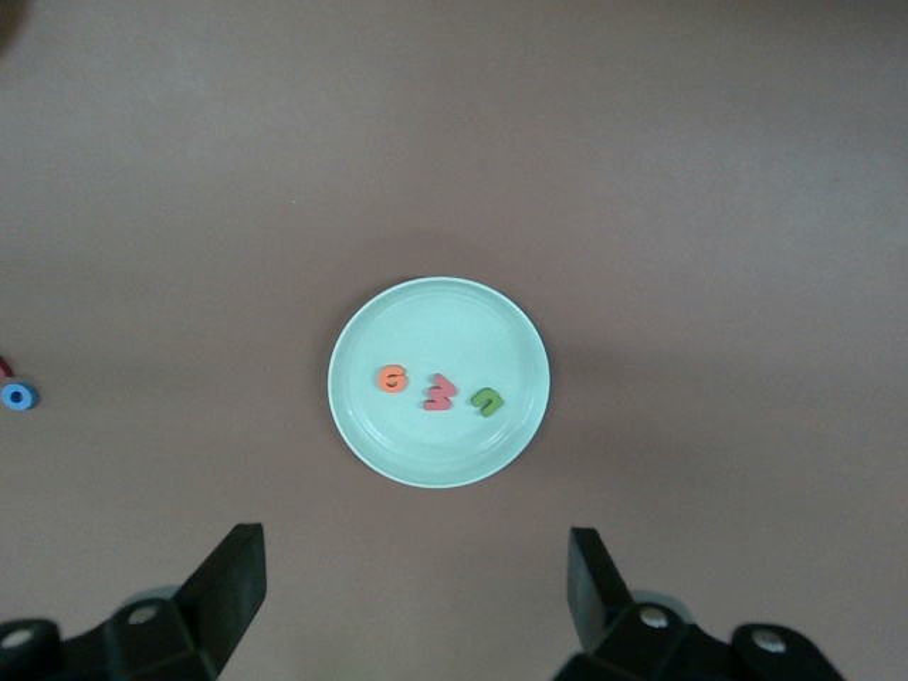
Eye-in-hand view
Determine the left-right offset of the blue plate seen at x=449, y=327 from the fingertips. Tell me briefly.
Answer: About 0.6 centimetres right.
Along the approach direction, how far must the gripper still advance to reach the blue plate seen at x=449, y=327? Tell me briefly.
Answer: The blue plate seen at x=449, y=327: 34.4 centimetres.
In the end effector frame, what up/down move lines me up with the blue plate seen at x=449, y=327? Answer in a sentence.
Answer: That's 3.5 centimetres up, gripper frame.
